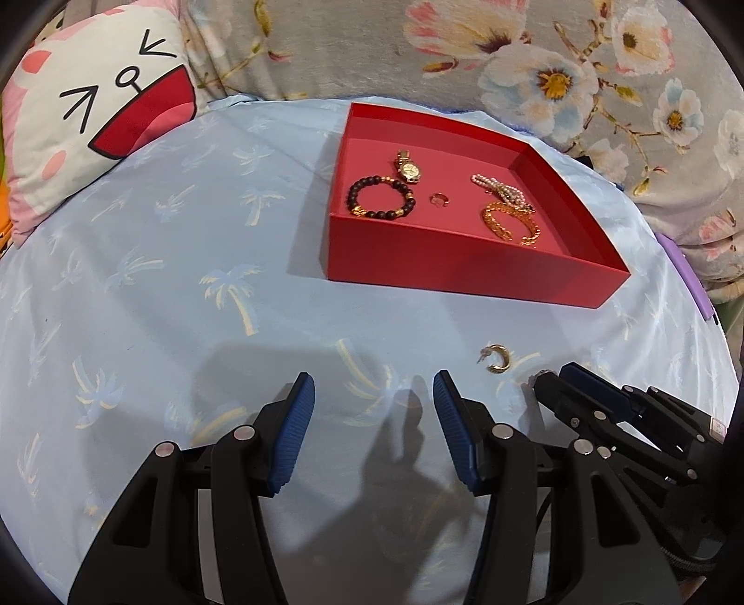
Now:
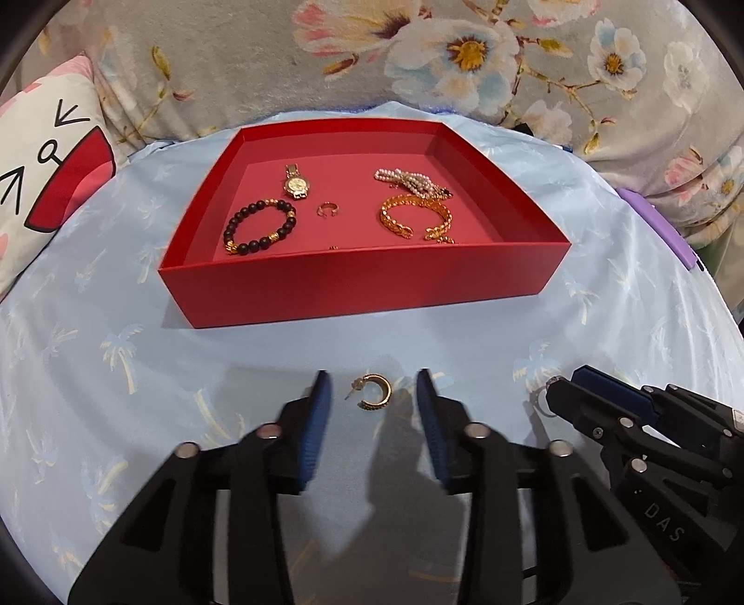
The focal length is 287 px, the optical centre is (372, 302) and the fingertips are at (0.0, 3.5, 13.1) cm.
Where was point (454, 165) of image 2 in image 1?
[533, 183]
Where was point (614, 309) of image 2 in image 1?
[646, 335]
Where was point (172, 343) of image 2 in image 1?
[300, 289]
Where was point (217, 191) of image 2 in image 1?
[344, 157]
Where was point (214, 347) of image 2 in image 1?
[350, 300]
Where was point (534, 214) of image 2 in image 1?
[603, 242]
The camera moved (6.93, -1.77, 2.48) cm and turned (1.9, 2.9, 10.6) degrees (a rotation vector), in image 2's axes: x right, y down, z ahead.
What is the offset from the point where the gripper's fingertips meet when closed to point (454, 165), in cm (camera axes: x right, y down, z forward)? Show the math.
Match in image 1: (533, 183)
Lens distortion: too large to triangulate
Estimated depth ≈ 28.6 cm
Right of the camera ≈ 9.2 cm
Down from the camera ≈ -15.3 cm
From the fingertips = (right, down, depth) - fingertips = (9.2, -15.3, 28.6) - (0.0, 3.5, 13.1) = (9.2, -18.8, 15.5) cm
Would the fingertips close on that exact spot? no
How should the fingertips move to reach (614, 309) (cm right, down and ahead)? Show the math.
Match in image 1: (646, 335)
Lens distortion: too large to triangulate
Estimated depth ≈ 18.4 cm
Right of the camera ≈ 21.2 cm
Down from the camera ≈ 0.7 cm
From the fingertips = (right, down, depth) - fingertips = (21.2, 0.7, 18.4) - (0.0, 3.5, 13.1) = (21.2, -2.8, 5.3) cm
Would the fingertips close on that exact spot? no
